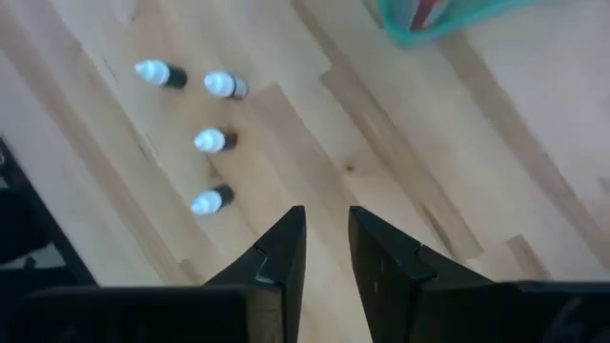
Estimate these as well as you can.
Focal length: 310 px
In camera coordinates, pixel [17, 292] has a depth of 33.7 cm.
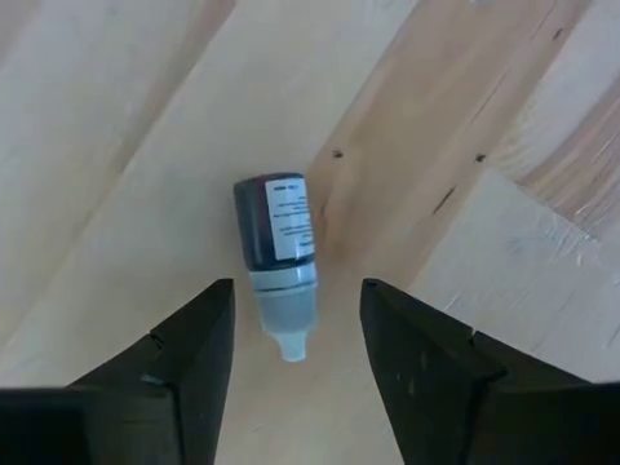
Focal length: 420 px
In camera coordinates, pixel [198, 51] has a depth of 11.8 cm.
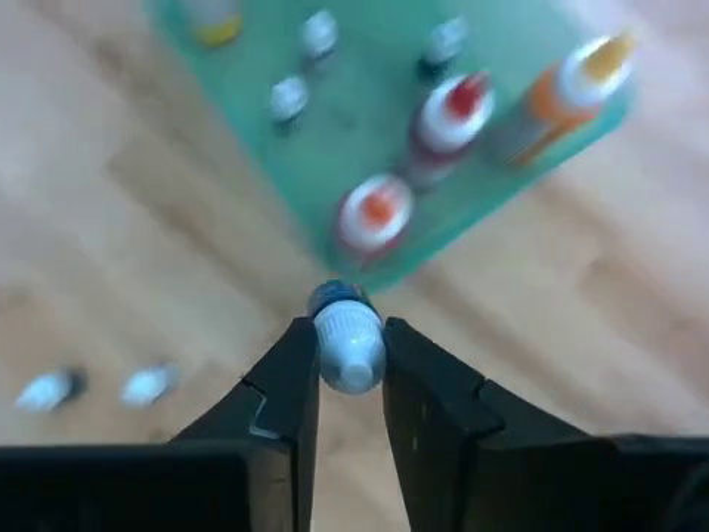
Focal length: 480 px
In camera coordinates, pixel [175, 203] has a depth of 30.2 cm.
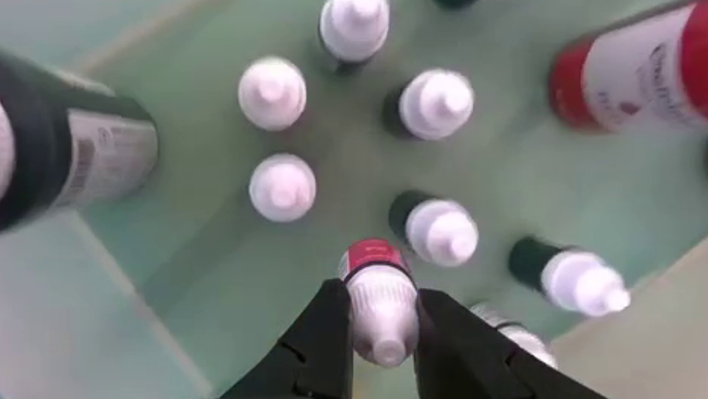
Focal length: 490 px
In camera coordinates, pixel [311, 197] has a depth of 12.8 cm.
